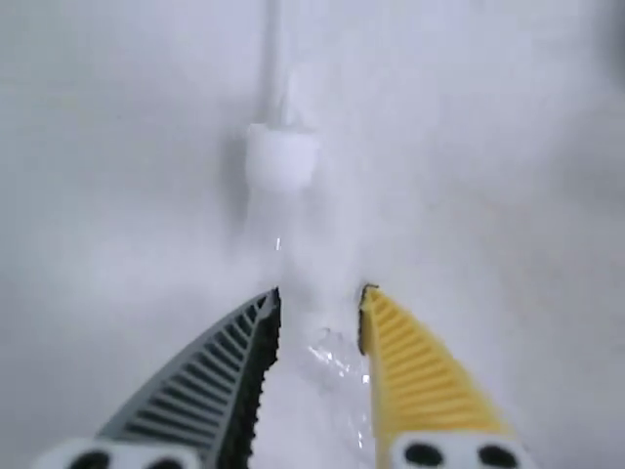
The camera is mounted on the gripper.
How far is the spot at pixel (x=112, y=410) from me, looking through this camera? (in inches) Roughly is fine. 7 in
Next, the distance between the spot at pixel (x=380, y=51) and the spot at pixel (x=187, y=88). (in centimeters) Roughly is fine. 6 cm
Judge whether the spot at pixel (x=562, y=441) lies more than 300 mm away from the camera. No
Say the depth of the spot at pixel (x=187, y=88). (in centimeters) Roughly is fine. 14 cm
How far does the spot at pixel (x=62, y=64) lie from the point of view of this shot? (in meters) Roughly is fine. 0.14 m
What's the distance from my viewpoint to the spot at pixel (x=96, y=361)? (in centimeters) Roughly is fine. 18 cm
